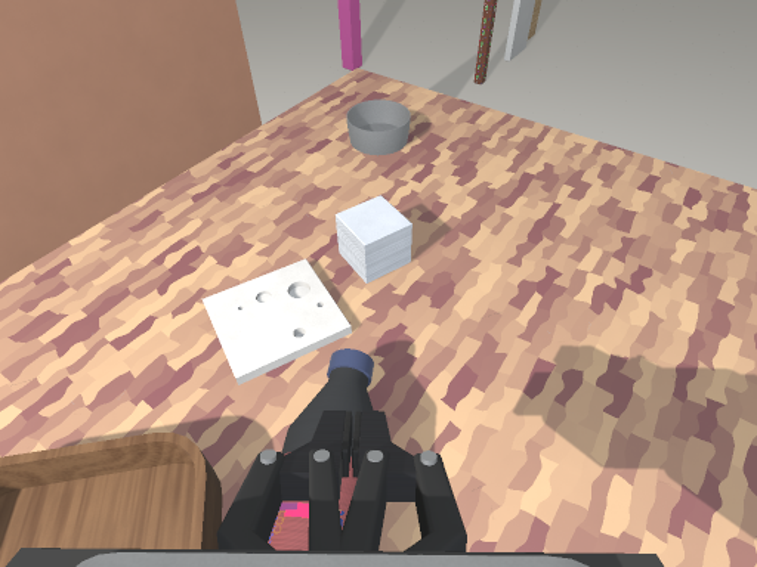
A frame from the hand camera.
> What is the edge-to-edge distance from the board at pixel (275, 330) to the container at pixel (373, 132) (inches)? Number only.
7
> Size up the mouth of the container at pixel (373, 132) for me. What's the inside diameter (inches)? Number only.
3
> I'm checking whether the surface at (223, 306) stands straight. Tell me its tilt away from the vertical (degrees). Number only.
90
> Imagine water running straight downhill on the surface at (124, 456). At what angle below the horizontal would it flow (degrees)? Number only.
90
